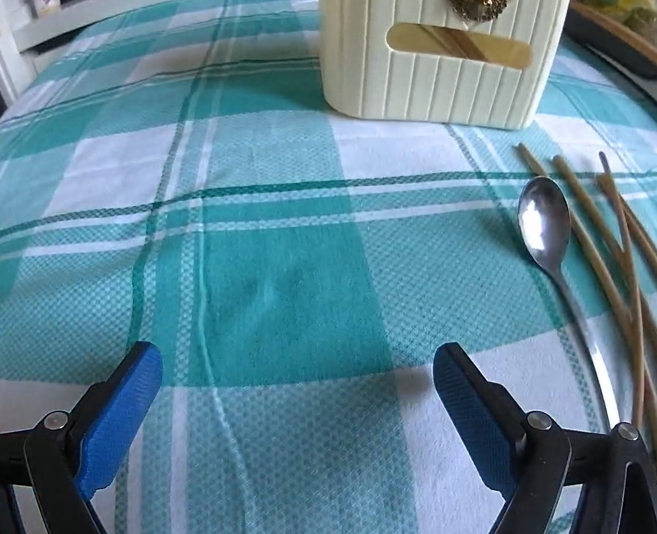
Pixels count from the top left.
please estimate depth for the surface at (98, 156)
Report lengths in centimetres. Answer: 18.8 centimetres
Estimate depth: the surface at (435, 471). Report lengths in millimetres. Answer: 100 millimetres
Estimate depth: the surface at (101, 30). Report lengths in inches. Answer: 15.2 inches
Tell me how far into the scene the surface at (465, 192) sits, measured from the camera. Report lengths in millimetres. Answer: 176 millimetres
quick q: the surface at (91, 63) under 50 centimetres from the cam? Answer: Yes
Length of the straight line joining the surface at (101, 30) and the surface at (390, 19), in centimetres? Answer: 51.5 centimetres
